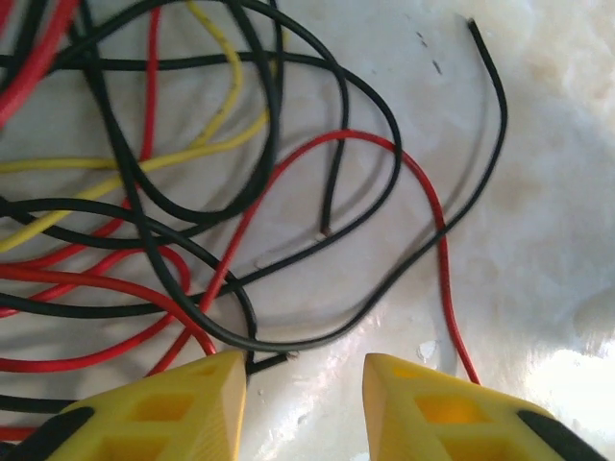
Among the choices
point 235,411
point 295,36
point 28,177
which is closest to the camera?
point 235,411

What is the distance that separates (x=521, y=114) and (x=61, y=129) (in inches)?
7.60

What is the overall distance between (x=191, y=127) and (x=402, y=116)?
3.36 inches

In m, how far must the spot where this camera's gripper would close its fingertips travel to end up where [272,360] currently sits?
0.034

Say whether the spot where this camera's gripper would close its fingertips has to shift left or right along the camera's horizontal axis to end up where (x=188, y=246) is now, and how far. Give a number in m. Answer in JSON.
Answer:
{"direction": "left", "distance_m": 0.034}

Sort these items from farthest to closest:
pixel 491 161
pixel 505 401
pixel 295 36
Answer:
pixel 491 161
pixel 295 36
pixel 505 401

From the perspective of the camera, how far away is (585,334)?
7.04 inches

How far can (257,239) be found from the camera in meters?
0.130

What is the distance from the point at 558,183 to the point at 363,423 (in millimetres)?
148

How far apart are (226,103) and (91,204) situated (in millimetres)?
49

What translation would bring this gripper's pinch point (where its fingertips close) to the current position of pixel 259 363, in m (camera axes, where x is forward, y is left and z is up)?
(0.031, 0.014, -0.009)

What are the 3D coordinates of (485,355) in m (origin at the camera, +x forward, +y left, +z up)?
(0.158, -0.078, -0.051)

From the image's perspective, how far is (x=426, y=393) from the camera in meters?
0.071

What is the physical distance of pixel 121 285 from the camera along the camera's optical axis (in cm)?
10.6

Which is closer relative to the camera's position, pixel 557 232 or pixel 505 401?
pixel 505 401

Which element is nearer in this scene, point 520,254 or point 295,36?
point 295,36

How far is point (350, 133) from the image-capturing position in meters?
0.140

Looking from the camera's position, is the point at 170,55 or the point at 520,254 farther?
the point at 520,254

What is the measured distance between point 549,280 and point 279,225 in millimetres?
133

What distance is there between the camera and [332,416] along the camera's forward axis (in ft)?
0.433

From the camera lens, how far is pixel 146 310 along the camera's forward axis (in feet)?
0.368

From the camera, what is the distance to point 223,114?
0.382ft

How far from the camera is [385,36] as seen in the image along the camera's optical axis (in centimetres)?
15.9

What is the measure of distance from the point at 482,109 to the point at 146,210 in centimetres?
15.1

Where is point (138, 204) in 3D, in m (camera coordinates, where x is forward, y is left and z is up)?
(0.102, 0.044, 0.008)

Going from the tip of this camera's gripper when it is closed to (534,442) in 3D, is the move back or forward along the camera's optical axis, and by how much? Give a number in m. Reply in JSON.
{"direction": "back", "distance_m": 0.038}

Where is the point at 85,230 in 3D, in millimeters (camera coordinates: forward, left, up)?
(112, 65, 1)
